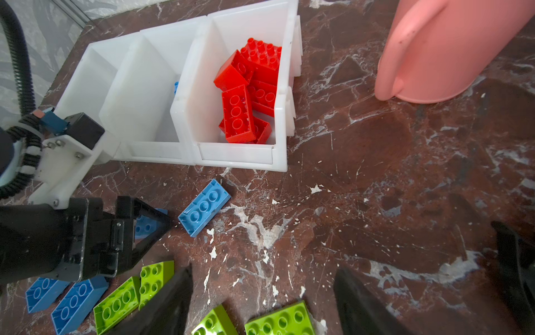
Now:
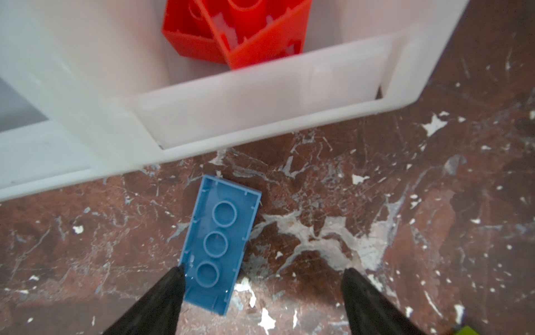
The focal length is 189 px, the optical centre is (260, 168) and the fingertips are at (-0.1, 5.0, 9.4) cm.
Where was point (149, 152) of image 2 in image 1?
[199, 159]
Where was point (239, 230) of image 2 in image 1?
[215, 204]
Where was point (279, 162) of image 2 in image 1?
[245, 183]
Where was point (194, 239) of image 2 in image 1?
[198, 201]
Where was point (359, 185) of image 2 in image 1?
[274, 205]
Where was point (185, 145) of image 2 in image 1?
[209, 161]
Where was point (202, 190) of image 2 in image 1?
[209, 184]
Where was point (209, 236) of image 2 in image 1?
[203, 202]
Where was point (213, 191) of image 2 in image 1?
[214, 184]
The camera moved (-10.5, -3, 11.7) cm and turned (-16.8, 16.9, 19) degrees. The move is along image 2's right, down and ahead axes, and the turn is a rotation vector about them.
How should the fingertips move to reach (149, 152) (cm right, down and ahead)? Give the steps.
Match in image 1: (199, 159)
Lens distortion: small
Without the rotation = (199, 159) rotated by (16.8, -16.9, -19) degrees = (115, 132)
Disparity in x = 115 - 149 = -34 px
Pixels from centre = 115 - 260 = -145 px
Depth = (focal length * move right - pixels from centre * move ahead) / disparity = (189 * (-10.5) - (-145) * 11.7) / (-34) = (-1984.5 - (-1696.5)) / (-34) = -288 / (-34) = 8.5 cm
Right of the camera = (x - centre x) * depth / focal length = (149 - 260) * 8.5 / 189 = -5.0 cm
Down from the camera = (y - centre y) * depth / focal length = (152 - 168) * 8.5 / 189 = -0.7 cm
Offset = (right, down, depth) - fingertips = (-5.0, -0.7, 8.5) - (-0.1, 5.0, 9.4) = (-4.9, -5.7, -0.9) cm
Between the fingers? no
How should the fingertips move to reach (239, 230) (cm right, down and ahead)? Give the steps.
Match in image 1: (215, 204)
Lens distortion: small
Without the rotation = (215, 204) rotated by (16.8, -16.9, -19) degrees = (159, 173)
Disparity in x = 159 - 239 = -80 px
Pixels from centre = 159 - 260 = -101 px
Depth = (focal length * move right - pixels from centre * move ahead) / disparity = (189 * (-10.5) - (-101) * 11.7) / (-80) = (-1984.5 - (-1181.7)) / (-80) = -802.8 / (-80) = 10.0 cm
Right of the camera ~ -1.1 cm
Down from the camera ~ 3.0 cm
Offset = (right, down, depth) - fingertips = (-1.1, 3.0, 10.0) - (-0.1, 5.0, 9.4) = (-1.0, -2.0, 0.6) cm
Between the fingers? maybe
